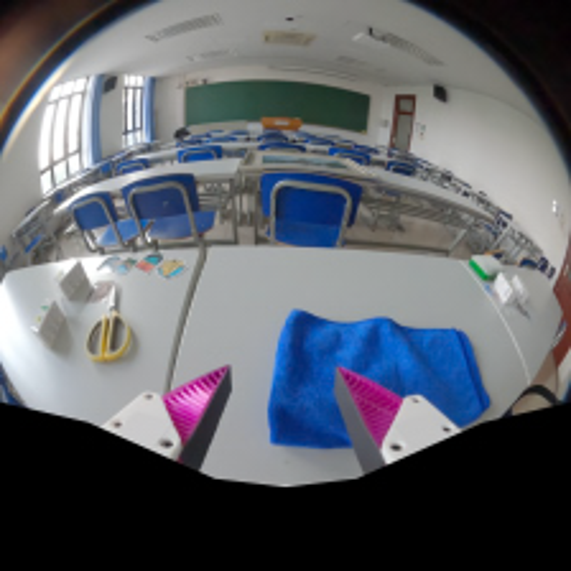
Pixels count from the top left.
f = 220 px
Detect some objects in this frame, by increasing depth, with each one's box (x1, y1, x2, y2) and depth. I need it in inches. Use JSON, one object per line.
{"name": "yellow-handled scissors", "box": [87, 286, 133, 362], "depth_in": 8.3}
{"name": "blue towel", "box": [268, 311, 489, 449], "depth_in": 8.8}
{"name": "colorful sticker", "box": [158, 260, 186, 278], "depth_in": 13.5}
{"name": "colorful sticker", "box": [135, 255, 163, 275], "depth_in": 14.0}
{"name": "blue chair", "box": [260, 173, 362, 247], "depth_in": 32.8}
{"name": "blue chair", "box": [122, 173, 217, 247], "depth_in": 33.1}
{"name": "blue chair", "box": [115, 158, 150, 176], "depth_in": 52.1}
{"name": "blue chair", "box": [178, 145, 222, 163], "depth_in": 59.4}
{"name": "blue chair", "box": [329, 148, 370, 166], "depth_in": 63.6}
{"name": "blue chair", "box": [385, 161, 416, 176], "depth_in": 65.6}
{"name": "green chalkboard", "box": [186, 82, 370, 133], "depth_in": 198.5}

